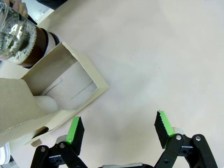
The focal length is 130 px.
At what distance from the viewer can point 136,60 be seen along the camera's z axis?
9.38 inches

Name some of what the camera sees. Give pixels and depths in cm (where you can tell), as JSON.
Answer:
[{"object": "glass jug", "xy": [15, 34]}, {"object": "brown cardboard carrier", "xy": [52, 94], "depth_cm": 26.0}, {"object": "dark drink", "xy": [40, 40], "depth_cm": 20.1}]

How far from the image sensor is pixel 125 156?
23.1cm

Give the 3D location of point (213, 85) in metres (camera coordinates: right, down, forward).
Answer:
(0.219, -0.001, 0.211)

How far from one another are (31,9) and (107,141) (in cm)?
204.0

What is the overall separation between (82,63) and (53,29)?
0.19m

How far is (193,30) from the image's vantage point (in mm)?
223

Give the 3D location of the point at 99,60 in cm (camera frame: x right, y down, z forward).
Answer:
(-2.5, -5.0, 24.9)

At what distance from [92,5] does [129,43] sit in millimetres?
134

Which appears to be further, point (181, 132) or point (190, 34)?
point (190, 34)

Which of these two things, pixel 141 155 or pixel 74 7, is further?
pixel 74 7

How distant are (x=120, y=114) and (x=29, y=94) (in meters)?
0.16

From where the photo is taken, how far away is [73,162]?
73mm

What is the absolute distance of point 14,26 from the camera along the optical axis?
0.14m

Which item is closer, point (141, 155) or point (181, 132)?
point (181, 132)

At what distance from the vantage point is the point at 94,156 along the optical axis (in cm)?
24.0

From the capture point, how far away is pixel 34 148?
0.859 feet

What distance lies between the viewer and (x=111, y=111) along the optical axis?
0.788ft
